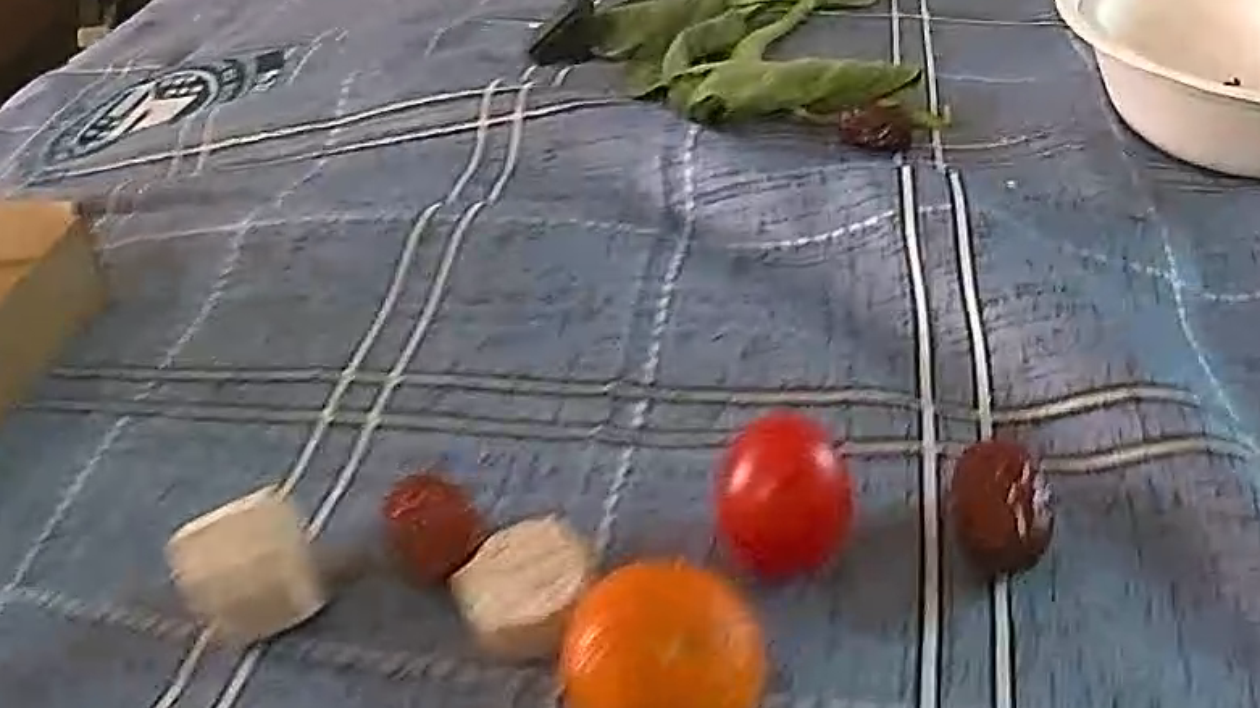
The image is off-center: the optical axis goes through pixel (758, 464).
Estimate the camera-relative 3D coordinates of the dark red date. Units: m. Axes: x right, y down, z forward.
(0.052, 0.002, 0.198)
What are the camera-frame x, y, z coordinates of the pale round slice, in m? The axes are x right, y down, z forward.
(-0.042, 0.017, 0.185)
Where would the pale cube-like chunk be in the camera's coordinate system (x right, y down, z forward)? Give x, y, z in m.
(-0.098, 0.017, 0.178)
